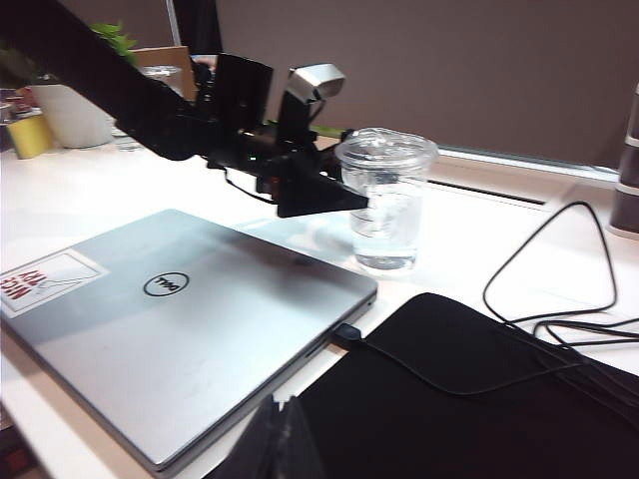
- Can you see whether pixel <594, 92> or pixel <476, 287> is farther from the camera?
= pixel <594, 92>
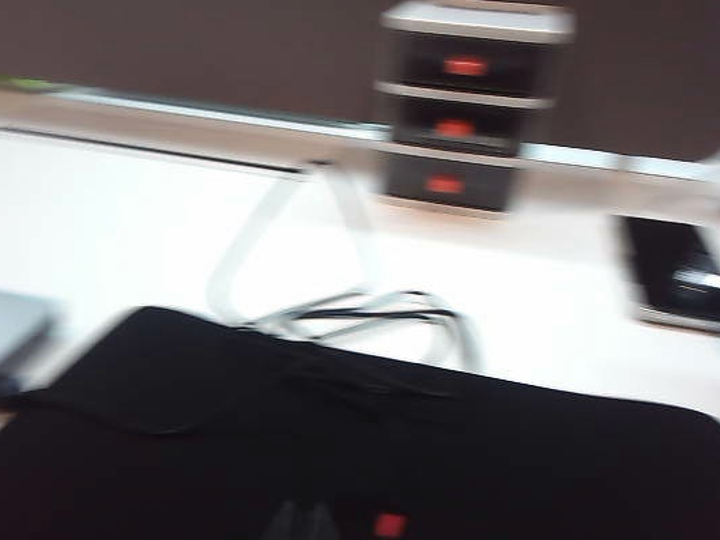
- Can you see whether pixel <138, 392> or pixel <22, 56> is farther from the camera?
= pixel <22, 56>
